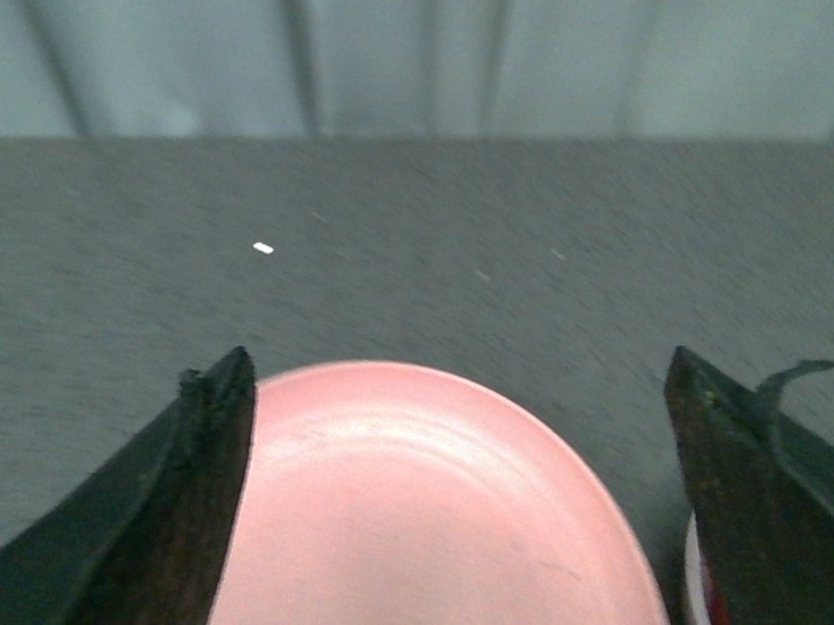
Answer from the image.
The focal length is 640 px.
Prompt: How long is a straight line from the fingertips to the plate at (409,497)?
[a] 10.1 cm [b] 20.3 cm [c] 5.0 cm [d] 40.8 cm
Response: [b]

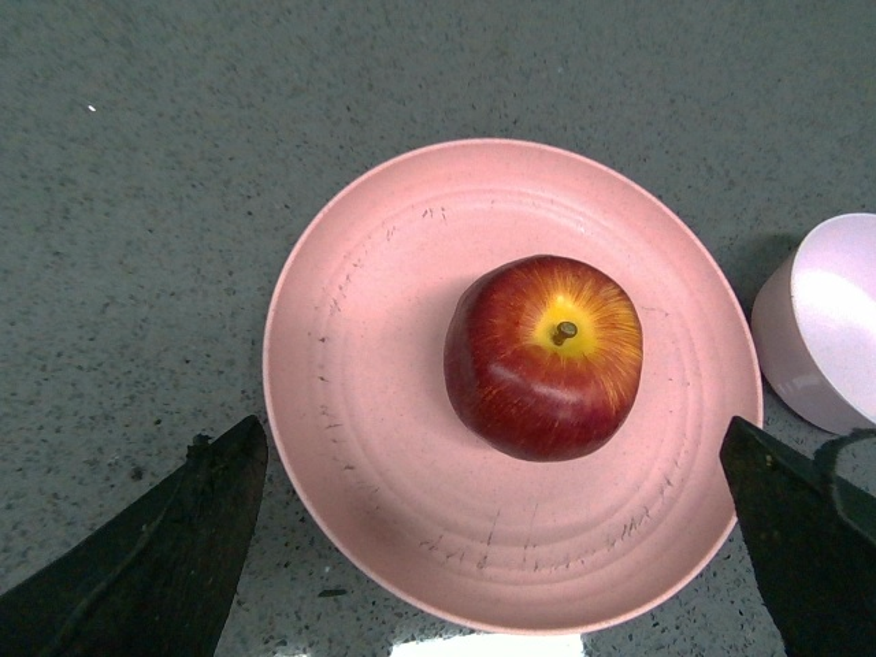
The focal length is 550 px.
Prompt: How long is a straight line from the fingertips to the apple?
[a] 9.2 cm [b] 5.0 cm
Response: [a]

